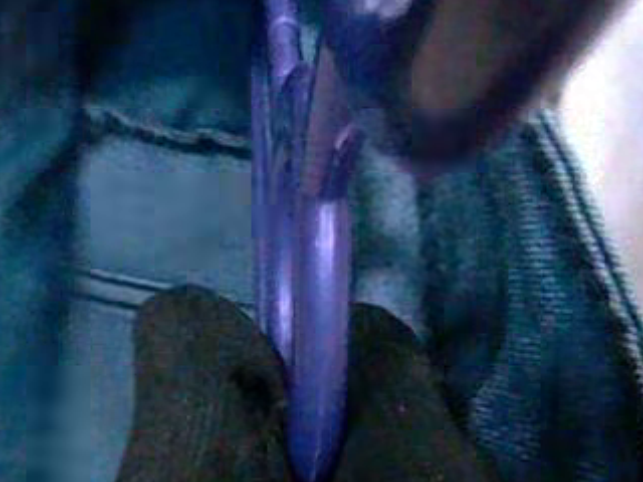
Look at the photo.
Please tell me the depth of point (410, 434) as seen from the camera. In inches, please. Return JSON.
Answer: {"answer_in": 2.7}
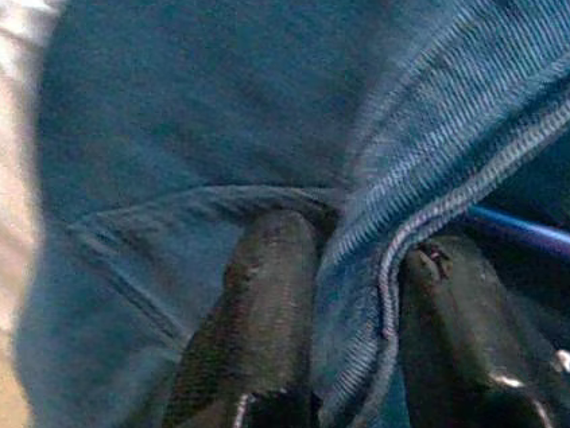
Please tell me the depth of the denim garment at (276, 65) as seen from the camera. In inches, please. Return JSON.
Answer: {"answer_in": 4.0}
